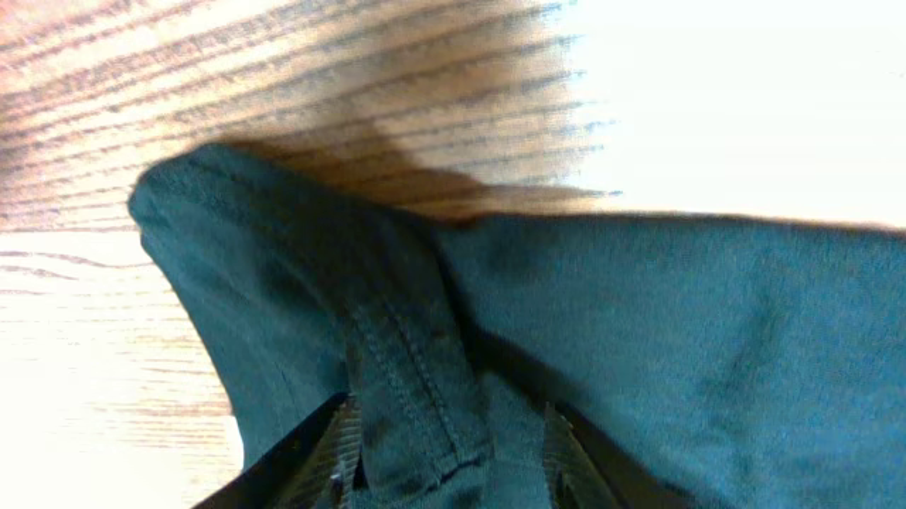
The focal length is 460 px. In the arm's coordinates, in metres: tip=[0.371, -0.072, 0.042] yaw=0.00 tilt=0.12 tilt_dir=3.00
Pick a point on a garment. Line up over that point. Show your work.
Garment: pixel (709, 330)
Where the gripper would land: (462, 350)
Gap right in the image ≈ 0.066 m
Gap up in the image ≈ 0.001 m
Image right, in the arm's axes = (cos(yaw), sin(yaw)) = (cos(0.00), sin(0.00)) = (1.000, 0.000)
Image up, in the arm's axes = (-sin(yaw), cos(yaw)) = (0.000, 1.000)
Move = gap right · image right + gap up · image up = 0.066 · (1.000, 0.000) + 0.001 · (0.000, 1.000) = (0.066, 0.001) m
Goal = tip + move = (0.371, -0.072) + (0.066, 0.001) = (0.437, -0.071) m
Distance to move = √(0.066² + 0.001²) = 0.066 m
Lined up to begin with (within 0.02 m)? 0.066 ≥ 0.02, so no
